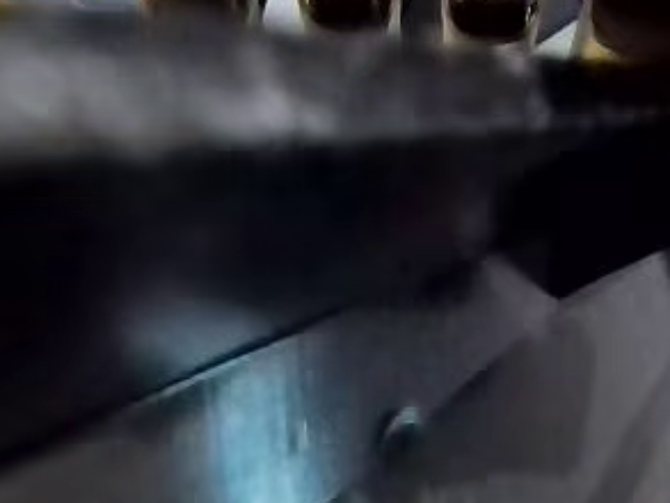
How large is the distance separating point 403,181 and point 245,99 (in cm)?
2.4

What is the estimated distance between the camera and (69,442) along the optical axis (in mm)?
121

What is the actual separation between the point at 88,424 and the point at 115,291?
40 mm

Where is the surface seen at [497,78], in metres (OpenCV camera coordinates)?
(0.018, -0.020, 0.078)

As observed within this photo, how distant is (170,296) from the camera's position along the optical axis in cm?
9.7

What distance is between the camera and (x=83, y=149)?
0.068 meters

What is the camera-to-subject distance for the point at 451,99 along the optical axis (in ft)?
0.251

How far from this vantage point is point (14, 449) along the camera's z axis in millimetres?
116

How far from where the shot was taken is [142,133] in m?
0.069

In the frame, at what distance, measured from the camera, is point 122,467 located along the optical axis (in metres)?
0.123

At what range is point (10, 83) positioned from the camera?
0.227 feet

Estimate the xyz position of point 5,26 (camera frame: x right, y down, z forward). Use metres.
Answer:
(-0.029, -0.020, 0.073)

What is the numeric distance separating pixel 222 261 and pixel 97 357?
28mm

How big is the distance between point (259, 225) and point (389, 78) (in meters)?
0.024

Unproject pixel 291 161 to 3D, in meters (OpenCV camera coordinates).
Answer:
(-0.004, -0.009, 0.075)

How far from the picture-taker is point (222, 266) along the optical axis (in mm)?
92

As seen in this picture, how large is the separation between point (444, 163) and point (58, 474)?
8.0cm
